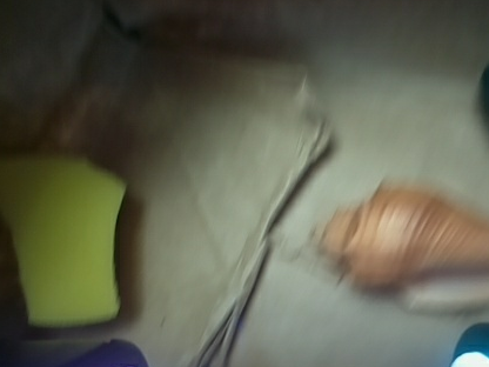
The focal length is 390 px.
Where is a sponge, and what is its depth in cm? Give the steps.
Position in the image: (59, 204)
Edges: (52, 157), (52, 326)
Size in pixels = 326 − 157 = 169 px
True size ≈ 5.5 cm
Distance = focal length × true size / size in pixels = 390 × 5.5 / 169 = 12.7 cm
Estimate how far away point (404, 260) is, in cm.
9.8
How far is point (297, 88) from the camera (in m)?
0.14
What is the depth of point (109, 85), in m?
0.16
